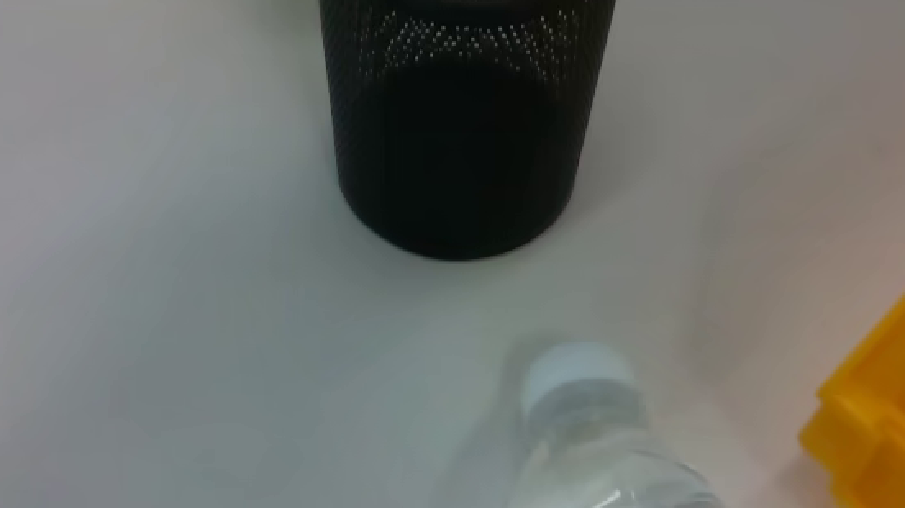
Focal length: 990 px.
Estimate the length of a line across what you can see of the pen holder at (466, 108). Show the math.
Actual size ~ 7.3 cm
Edge pixels: (331, 119), (587, 119)
Apparent size = 587 - 331 = 256 px
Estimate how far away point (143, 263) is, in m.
0.308
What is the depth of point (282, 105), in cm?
33.8
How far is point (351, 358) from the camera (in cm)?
29.2
